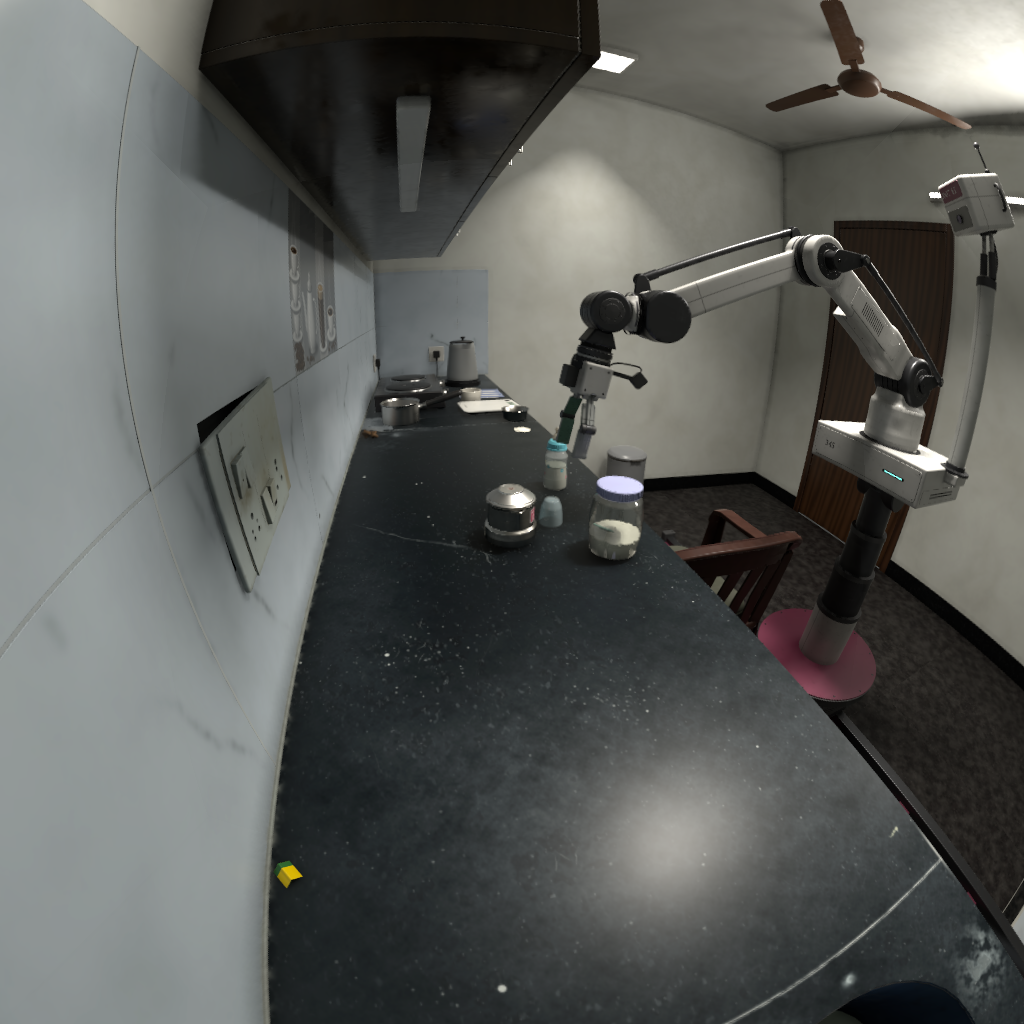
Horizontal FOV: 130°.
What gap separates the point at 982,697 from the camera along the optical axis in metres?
1.090

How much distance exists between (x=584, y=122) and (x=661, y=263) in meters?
1.000

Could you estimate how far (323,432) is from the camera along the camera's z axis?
0.818m

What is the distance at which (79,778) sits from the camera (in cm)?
10.8

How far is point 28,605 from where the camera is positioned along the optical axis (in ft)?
0.348

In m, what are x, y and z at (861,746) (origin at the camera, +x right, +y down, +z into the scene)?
(1.193, 0.801, 1.061)

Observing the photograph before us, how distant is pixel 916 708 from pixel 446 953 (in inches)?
78.04

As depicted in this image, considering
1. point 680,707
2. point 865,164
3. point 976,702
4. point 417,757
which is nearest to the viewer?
point 417,757

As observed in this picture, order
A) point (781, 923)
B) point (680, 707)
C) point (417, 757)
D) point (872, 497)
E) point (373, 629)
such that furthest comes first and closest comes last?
point (872, 497) → point (373, 629) → point (680, 707) → point (417, 757) → point (781, 923)

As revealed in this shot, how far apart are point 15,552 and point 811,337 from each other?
3426 millimetres

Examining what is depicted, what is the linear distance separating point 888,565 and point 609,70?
3.173m

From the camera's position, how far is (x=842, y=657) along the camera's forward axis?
117.7cm

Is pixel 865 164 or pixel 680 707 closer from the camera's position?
pixel 680 707

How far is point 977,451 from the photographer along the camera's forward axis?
1.367m

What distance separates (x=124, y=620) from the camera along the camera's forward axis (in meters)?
0.179

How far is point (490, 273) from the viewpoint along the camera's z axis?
2.217m

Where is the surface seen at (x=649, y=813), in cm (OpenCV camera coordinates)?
(12.4, 27.1, 32.9)

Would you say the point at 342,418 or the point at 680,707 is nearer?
the point at 680,707

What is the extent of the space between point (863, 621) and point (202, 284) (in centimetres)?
253.4

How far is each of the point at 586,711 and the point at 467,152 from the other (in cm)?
74.6

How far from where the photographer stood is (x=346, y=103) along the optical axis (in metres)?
0.306

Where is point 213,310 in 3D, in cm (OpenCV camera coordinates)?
(-26.4, -17.8, 30.9)

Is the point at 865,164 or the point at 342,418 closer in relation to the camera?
the point at 342,418
